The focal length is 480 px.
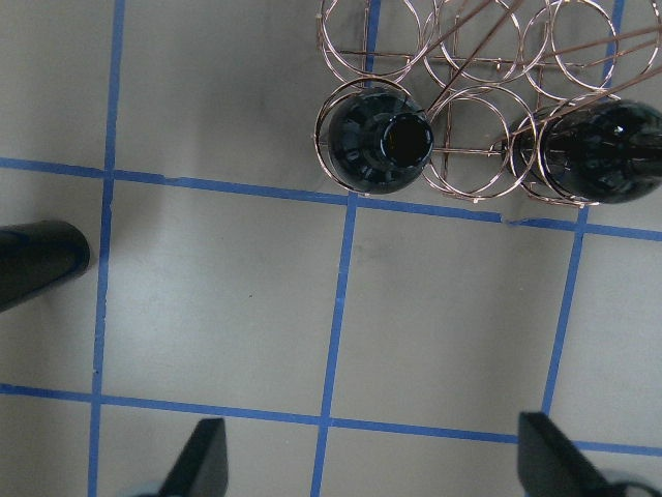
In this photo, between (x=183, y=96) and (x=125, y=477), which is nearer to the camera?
(x=183, y=96)

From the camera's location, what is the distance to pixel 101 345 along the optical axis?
499 mm

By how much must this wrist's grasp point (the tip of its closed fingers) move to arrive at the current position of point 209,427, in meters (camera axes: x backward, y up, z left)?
(0.024, 0.009, 0.047)

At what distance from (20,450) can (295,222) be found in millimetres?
391

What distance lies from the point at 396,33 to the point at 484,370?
355mm

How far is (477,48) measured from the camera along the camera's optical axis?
46.2cm

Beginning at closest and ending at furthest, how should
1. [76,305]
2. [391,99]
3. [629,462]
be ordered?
[391,99] → [76,305] → [629,462]

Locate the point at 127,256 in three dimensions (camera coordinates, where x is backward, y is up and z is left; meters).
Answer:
(-0.486, -0.011, 0.213)

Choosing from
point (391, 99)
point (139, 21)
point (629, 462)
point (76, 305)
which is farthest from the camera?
point (629, 462)

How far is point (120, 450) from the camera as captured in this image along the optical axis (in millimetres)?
516

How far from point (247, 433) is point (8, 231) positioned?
0.993ft

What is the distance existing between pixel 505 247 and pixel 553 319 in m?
0.094

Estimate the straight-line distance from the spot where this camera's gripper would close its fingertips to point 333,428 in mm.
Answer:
383

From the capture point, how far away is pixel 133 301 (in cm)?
49.3

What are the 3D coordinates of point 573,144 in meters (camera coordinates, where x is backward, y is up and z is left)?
(-0.318, 0.067, -0.157)

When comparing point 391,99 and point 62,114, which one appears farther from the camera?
point 62,114

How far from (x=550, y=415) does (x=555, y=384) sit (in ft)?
0.118

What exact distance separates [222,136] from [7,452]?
41.6 centimetres

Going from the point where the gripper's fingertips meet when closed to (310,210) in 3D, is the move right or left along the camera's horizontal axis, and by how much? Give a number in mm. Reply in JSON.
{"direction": "left", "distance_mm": 37}

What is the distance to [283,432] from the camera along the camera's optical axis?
1.693 ft

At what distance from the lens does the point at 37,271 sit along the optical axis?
0.392m

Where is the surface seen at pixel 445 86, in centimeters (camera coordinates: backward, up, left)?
(-43.7, 14.5, -9.9)

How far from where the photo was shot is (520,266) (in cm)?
49.4

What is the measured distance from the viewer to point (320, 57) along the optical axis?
0.461 m

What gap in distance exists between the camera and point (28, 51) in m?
0.455

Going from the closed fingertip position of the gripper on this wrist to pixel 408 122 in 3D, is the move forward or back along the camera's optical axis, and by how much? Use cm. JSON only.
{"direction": "forward", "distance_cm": 6.2}

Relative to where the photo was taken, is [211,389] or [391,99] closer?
[391,99]
